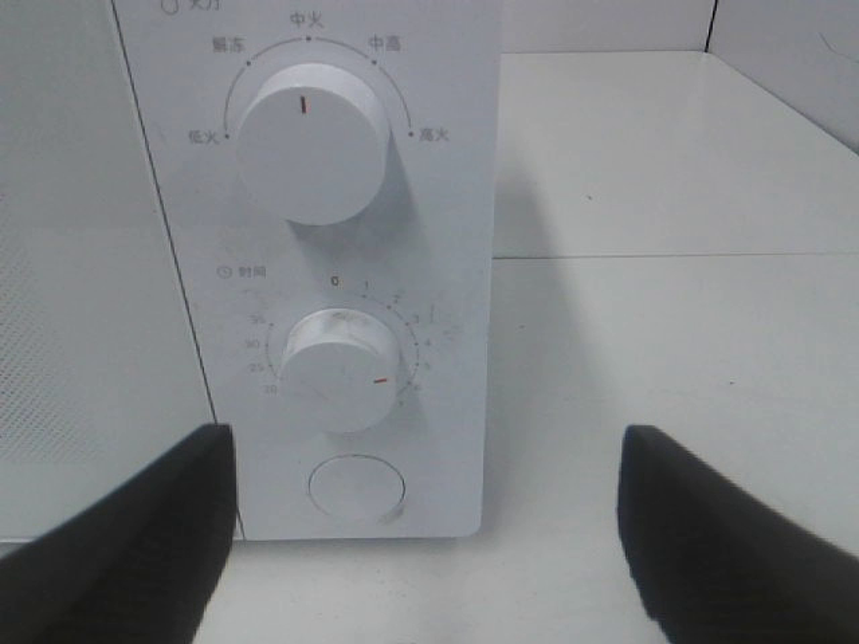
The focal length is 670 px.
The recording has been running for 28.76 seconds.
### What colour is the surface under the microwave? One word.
White

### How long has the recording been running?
28.76 seconds

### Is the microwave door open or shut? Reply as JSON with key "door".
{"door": "shut"}

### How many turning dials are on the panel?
There are two turning dials on the panel.

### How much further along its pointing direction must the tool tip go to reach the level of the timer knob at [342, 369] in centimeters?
7.7 cm

